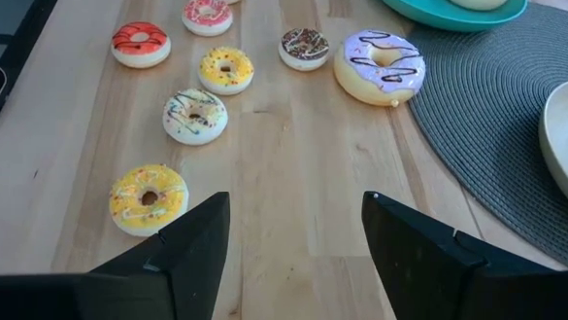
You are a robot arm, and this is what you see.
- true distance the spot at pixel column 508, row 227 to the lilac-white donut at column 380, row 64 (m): 0.17
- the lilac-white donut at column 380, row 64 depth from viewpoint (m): 0.30
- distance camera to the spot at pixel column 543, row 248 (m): 0.24
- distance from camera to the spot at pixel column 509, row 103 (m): 0.32
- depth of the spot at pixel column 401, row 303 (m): 0.08
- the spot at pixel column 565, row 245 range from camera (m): 0.24
